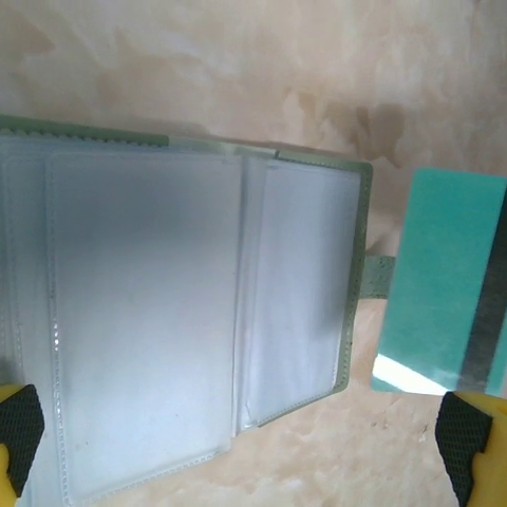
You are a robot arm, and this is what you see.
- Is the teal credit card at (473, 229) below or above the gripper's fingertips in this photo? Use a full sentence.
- The teal credit card at (473, 229) appears above the gripper's fingertips in the photo.
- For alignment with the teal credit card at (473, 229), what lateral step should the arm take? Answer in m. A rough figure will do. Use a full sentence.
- Centering the tool tip on the teal credit card at (473, 229) calls for a sideways translation of 0.08 m to the right.
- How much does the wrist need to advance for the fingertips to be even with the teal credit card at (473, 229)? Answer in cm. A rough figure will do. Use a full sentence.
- Looking down the gripper's axis, the fingertips are behind the teal credit card at (473, 229) by 7 cm.
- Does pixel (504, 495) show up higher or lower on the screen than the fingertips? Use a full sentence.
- In the 2D image, pixel (504, 495) appears lower than the fingertips.
